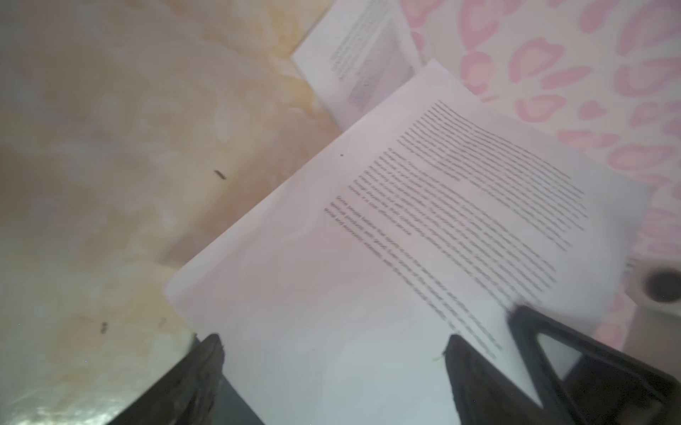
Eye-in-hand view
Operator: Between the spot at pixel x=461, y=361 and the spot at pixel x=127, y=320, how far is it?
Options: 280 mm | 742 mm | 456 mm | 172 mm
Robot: 172 mm
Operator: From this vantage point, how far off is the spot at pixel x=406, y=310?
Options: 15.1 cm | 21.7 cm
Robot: 15.1 cm
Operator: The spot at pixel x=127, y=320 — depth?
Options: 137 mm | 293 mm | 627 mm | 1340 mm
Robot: 137 mm
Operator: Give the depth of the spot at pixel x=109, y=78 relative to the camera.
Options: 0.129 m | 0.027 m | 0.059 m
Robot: 0.129 m
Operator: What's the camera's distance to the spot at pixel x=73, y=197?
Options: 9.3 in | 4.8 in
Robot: 4.8 in
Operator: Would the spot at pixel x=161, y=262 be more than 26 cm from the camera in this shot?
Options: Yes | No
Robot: No
